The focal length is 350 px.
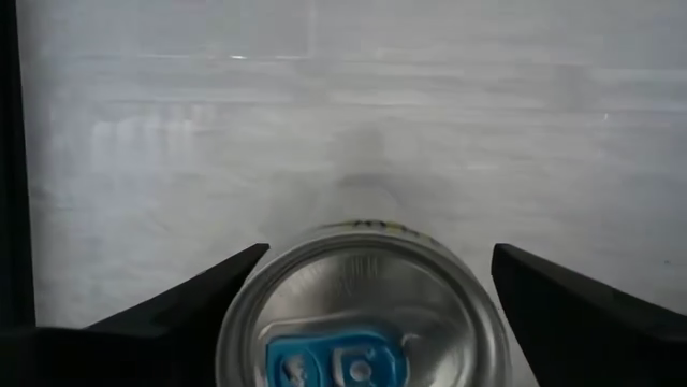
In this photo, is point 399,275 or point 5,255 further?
point 5,255

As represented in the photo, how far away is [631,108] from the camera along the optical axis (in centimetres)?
19.0

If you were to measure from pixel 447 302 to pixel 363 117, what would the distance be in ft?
0.46

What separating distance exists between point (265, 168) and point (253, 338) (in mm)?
138

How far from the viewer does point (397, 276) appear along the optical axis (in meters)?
0.07

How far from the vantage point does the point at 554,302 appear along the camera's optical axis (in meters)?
0.08

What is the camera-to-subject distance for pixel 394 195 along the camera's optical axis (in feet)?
0.65

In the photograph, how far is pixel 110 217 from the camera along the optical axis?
0.662 ft

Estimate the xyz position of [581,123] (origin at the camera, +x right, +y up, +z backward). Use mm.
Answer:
(130, 41, -191)

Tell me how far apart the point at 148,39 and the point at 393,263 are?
198mm

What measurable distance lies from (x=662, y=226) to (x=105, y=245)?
32.4cm

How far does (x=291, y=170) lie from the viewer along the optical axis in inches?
7.76

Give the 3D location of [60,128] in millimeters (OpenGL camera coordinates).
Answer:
(-164, 39, -196)

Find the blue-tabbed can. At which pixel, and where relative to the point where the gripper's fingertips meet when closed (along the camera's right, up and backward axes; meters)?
[363, 321], offset (-0.007, -0.005, 0.043)

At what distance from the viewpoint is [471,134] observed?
7.60 inches

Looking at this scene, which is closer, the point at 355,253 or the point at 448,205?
the point at 355,253

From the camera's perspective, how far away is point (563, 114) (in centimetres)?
19.1

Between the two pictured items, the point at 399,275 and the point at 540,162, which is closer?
the point at 399,275
